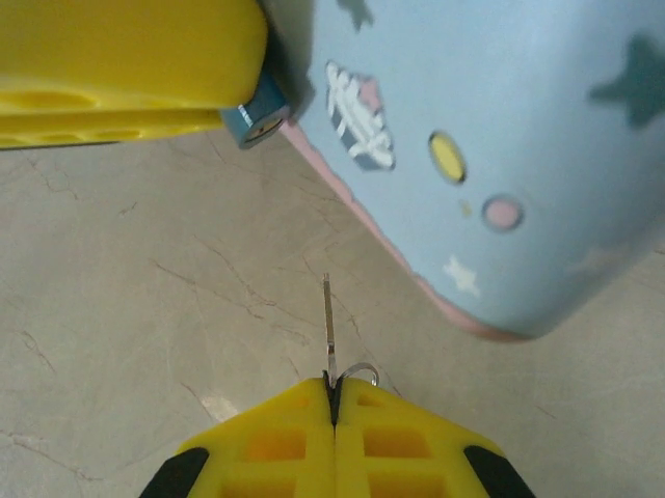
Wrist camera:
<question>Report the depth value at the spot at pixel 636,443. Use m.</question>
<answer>Roughly 0.090 meters.</answer>
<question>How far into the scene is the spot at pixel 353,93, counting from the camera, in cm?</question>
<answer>Somewhere near 5.9 centimeters.</answer>
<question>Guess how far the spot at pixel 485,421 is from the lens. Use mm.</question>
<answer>Close to 102 millimeters.</answer>
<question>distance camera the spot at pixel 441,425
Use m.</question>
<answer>Its depth is about 0.070 meters.</answer>
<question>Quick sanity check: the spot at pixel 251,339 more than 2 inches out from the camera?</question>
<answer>Yes</answer>
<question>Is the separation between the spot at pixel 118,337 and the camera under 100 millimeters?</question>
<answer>No</answer>
